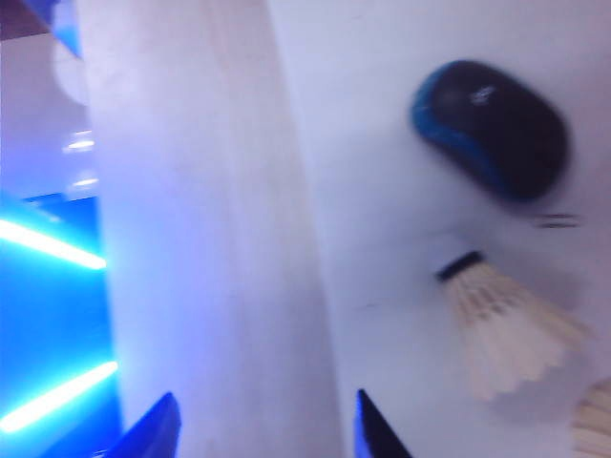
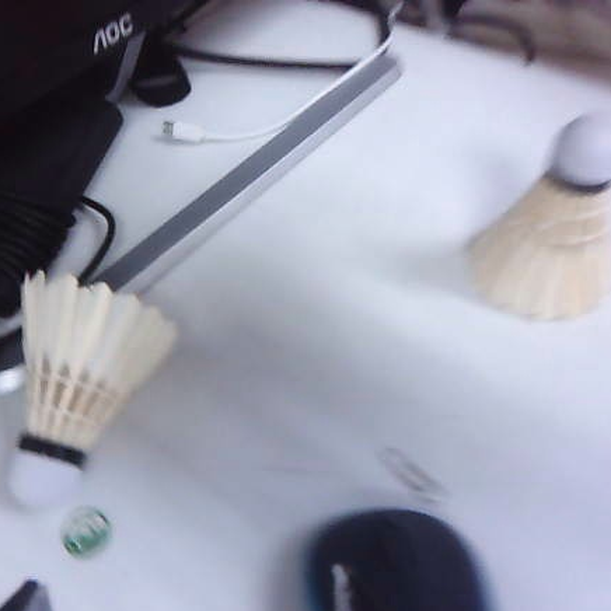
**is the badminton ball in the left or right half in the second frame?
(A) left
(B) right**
(B) right

